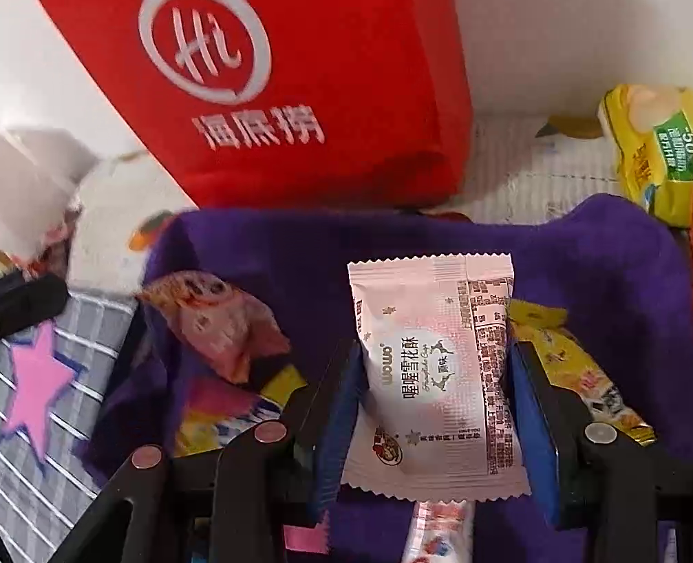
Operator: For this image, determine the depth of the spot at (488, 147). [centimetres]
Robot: 29.4 cm
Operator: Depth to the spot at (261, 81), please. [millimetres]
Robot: 202 mm
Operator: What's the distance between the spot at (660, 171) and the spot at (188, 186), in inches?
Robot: 13.2 in
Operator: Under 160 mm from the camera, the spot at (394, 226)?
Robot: no
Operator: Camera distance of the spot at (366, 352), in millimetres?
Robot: 118 mm
